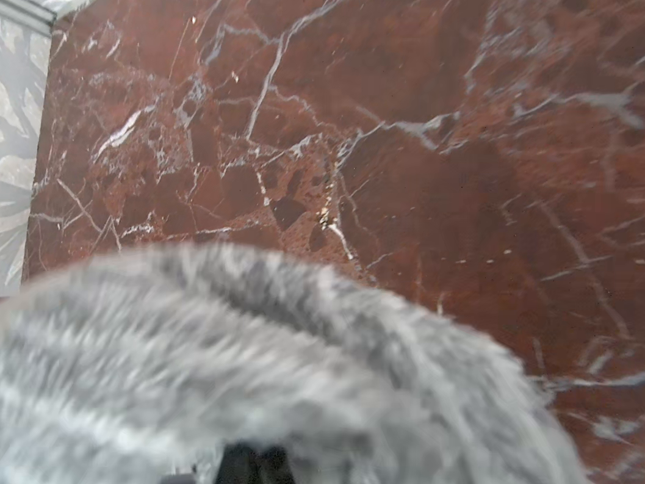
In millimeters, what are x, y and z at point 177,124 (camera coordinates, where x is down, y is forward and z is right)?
(-107, 379, -143)

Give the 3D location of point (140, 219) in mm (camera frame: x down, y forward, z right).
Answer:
(-21, 400, -190)

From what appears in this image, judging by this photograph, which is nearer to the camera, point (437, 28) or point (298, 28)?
point (437, 28)

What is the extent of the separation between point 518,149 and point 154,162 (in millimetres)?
318

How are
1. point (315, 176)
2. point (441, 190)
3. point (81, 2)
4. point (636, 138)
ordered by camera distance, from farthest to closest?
point (81, 2) > point (315, 176) > point (441, 190) > point (636, 138)

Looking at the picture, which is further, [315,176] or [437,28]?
[315,176]

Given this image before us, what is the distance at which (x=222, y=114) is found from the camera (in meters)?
0.349

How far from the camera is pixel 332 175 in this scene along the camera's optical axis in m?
0.291

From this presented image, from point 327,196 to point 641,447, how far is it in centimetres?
18.9

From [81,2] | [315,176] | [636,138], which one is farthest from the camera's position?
[81,2]

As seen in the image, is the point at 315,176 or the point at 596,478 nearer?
the point at 596,478

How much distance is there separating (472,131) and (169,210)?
0.265 meters

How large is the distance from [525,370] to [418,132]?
0.132 m

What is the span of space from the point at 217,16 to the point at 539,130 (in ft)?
0.931

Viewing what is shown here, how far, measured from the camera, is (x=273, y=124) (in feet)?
1.049

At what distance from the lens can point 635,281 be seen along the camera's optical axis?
0.694ft

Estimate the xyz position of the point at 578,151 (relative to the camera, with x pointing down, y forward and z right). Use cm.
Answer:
(-4.2, 22.4, 12.2)

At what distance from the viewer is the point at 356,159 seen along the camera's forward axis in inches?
11.12

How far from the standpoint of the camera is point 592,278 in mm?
219

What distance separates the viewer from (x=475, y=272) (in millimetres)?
243

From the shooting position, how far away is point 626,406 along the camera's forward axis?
0.693 feet

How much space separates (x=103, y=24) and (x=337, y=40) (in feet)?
1.189

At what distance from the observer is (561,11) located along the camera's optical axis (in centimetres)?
23.0
